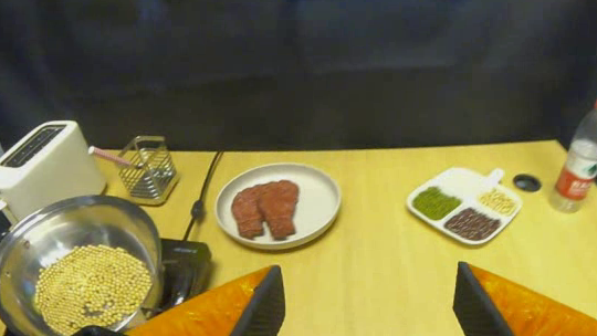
Checking: how far is point [69, 105] from my camera right now?
31.9 inches
Checking: how far is point [515, 156] from my camera right now?
26.9 inches
Checking: how far is point [397, 9] from my camera right now?
23.4 inches
Checking: how far is point [432, 201] from my camera right now?
23.6 inches
Checking: how far is point [123, 81] from my camera right now?
31.3 inches
